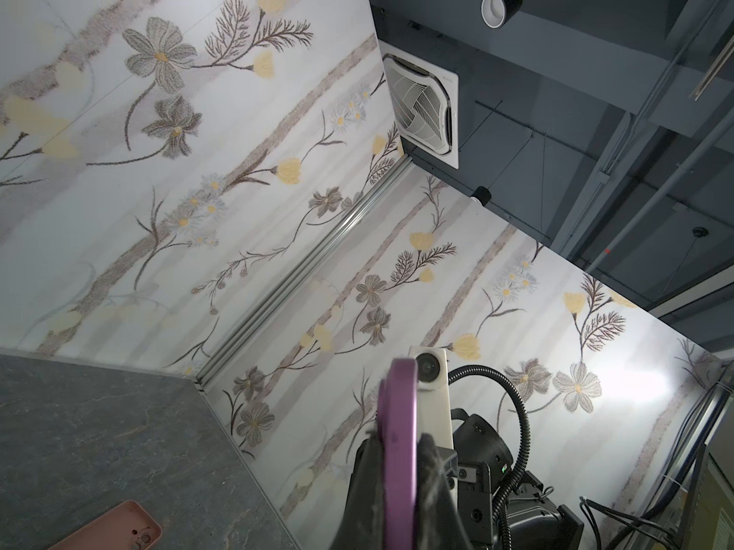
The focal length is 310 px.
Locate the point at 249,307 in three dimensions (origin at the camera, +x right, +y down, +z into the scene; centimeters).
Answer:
(-35.4, 9.4, 100.0)

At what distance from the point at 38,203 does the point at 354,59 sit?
2.207 ft

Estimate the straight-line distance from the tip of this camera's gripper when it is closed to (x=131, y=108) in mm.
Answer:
676

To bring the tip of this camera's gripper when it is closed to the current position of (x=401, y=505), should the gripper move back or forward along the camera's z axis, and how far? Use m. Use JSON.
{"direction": "back", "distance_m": 0.027}

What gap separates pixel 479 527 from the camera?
0.196 m

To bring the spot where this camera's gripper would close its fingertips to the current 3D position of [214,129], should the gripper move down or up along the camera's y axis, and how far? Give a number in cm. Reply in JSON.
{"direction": "up", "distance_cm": 32.5}

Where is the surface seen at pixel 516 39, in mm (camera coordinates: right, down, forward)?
(995, -1461, 1921)

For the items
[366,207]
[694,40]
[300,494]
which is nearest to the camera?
[300,494]

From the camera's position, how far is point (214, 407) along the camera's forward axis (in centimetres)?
96.4

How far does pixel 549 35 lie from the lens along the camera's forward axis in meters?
1.769

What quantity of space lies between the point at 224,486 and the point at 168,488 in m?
0.126

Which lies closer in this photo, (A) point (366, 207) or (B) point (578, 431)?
(B) point (578, 431)

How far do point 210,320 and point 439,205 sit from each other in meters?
0.769

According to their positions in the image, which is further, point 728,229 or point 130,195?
point 728,229

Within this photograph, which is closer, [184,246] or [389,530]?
[389,530]

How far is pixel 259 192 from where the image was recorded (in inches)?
31.71

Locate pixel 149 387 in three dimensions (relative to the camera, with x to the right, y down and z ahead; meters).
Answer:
(-0.484, 0.238, 0.756)

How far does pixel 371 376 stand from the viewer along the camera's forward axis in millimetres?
871

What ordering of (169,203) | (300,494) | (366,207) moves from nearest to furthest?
(169,203), (300,494), (366,207)

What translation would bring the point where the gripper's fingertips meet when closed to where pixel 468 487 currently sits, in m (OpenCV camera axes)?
(0.062, 0.089, 0.115)

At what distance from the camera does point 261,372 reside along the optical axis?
96.4cm

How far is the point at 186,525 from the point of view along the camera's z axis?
553 mm

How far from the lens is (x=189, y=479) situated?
633 mm

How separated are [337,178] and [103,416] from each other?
0.730m

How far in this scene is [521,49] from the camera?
193.6cm

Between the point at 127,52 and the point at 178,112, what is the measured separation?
0.099 m

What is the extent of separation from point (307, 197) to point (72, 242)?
49.6 cm
